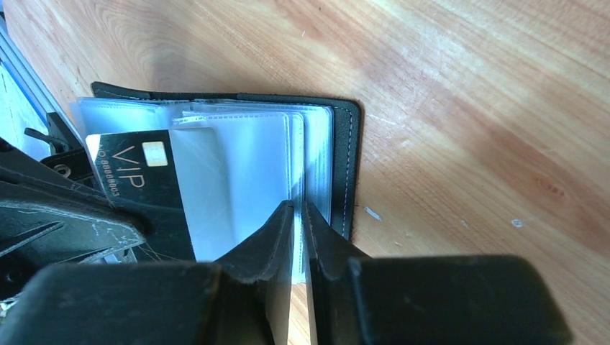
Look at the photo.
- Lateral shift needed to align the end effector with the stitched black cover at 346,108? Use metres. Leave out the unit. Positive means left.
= -0.024
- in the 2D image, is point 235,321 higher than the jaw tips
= no
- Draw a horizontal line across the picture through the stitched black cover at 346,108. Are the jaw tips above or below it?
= below
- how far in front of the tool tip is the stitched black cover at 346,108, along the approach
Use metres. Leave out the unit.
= 0.020
